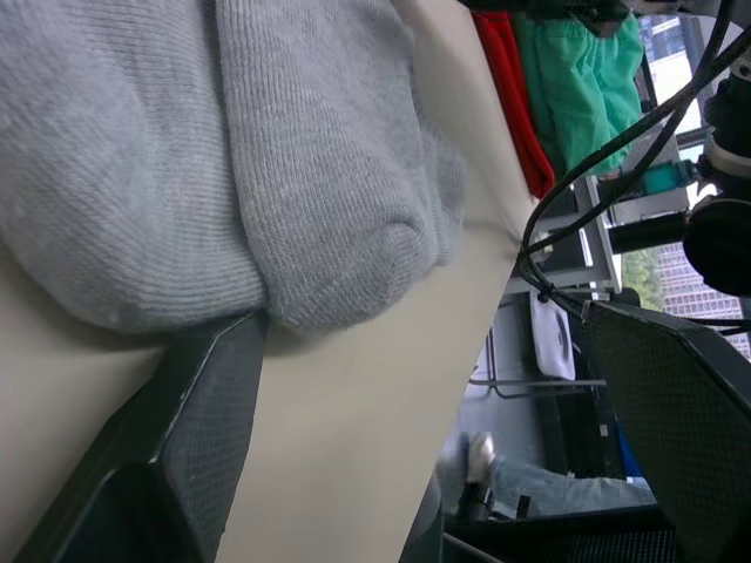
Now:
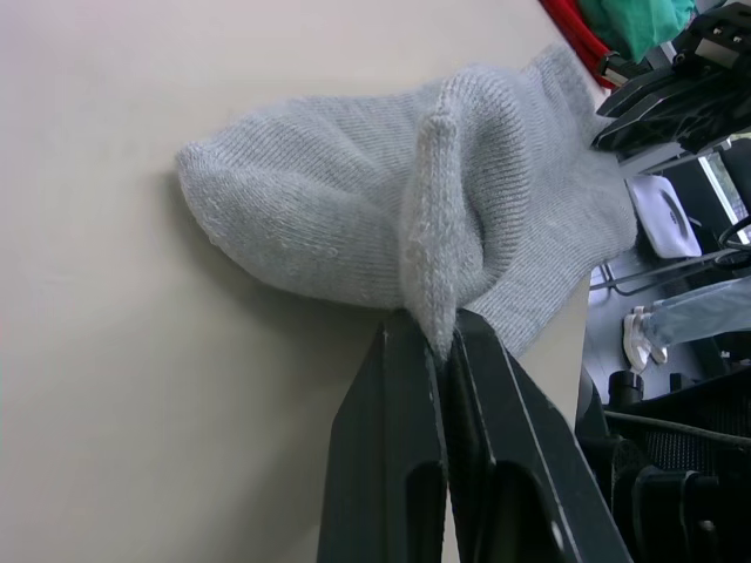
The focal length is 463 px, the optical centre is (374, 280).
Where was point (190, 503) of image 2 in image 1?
out of view
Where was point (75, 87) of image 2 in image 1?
out of view
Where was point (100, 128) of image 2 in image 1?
out of view
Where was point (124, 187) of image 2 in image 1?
out of view
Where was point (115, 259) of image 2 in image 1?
out of view
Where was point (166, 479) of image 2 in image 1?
out of view
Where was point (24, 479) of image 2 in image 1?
out of view
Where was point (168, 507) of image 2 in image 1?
out of view
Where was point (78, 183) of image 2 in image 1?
out of view
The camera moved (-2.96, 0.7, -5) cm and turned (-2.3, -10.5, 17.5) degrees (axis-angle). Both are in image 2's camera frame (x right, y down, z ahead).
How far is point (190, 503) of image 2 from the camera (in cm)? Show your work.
In image 1: out of view, so can't triangulate
Depth by eye ≈ 8.3 cm
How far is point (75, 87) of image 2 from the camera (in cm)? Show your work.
In image 1: out of view, so can't triangulate
Depth by eye ≈ 9.9 cm
